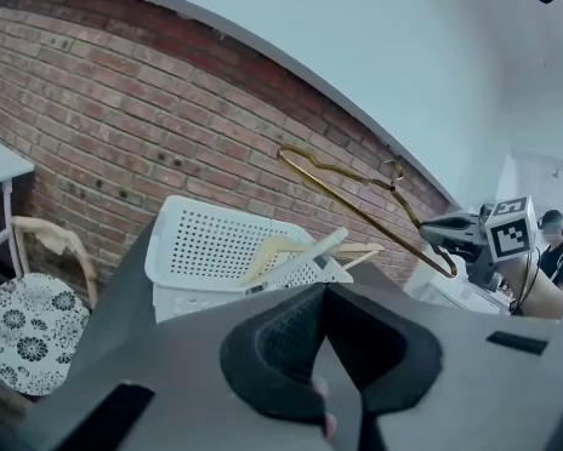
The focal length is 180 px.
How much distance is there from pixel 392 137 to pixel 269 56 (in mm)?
591

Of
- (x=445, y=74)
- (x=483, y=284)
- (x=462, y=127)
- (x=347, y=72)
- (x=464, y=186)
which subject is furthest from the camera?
(x=464, y=186)

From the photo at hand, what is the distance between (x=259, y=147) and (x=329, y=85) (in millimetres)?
337

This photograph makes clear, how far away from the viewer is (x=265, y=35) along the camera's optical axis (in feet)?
1.204

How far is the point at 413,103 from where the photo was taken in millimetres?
563

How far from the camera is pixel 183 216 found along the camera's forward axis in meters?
0.405

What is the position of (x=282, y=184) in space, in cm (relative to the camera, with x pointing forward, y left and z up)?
(73.9, 0.0, 16.4)

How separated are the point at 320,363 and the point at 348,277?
8.81 inches

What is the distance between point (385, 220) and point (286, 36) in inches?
41.18

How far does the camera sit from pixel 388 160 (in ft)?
2.699

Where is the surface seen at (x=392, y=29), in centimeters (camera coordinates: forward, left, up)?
(38.4, -40.1, 78.0)

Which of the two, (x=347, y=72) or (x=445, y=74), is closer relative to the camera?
(x=347, y=72)

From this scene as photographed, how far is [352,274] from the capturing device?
0.874 meters

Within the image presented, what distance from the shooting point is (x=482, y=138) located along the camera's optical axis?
800 millimetres

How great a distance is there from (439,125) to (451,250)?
0.910m

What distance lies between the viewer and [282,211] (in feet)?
2.599

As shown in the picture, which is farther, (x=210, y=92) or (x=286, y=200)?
(x=286, y=200)

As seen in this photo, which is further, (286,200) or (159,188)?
(286,200)

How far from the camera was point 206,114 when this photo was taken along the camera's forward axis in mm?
556

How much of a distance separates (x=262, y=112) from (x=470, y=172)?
1.559 metres

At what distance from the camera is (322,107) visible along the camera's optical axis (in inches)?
24.75

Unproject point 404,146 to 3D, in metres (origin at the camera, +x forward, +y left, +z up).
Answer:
(0.654, -0.552, 0.354)

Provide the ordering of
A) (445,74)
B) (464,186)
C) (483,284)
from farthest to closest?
(464,186) → (445,74) → (483,284)
